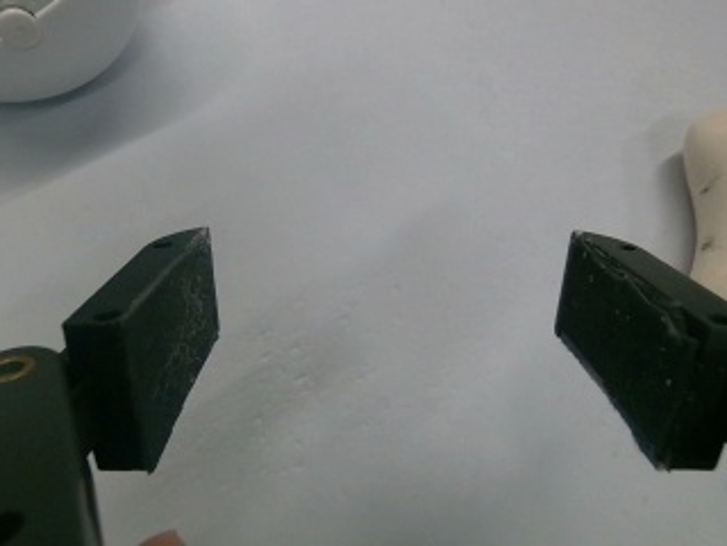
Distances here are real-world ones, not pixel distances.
Query: The spot at pixel (x=35, y=192) from the spot at pixel (x=669, y=403), distance? Answer in a sentence.
Result: I'd say 7.0in.
Query: Quick one: depth of the spot at pixel (x=294, y=392)? Answer in a sentence.
Result: It's 5.6in away.
Query: Which one is more distant from the lens: the spot at pixel (x=371, y=135) or the spot at pixel (x=510, y=374)? Tell me briefly.
Result: The spot at pixel (x=371, y=135).
